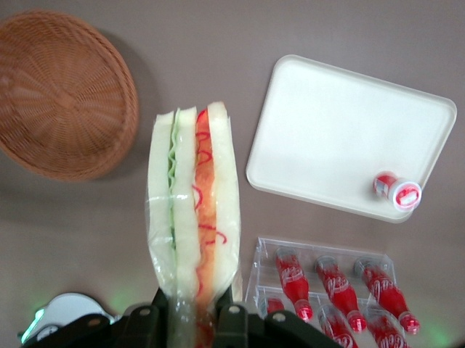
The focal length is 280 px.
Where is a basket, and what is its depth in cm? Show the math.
Pixel: (62, 95)
Endpoints: (69, 16), (69, 180)
Size in pixels = 180 - 16 = 164 px
Physical size ≈ 28.6 cm
Depth = focal length × physical size / size in pixels = 280 × 28.6 / 164 = 48.8 cm
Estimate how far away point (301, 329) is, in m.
0.103
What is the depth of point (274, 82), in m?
0.540
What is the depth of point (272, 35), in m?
0.519
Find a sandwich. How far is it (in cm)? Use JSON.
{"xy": [192, 210], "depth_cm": 13.8}
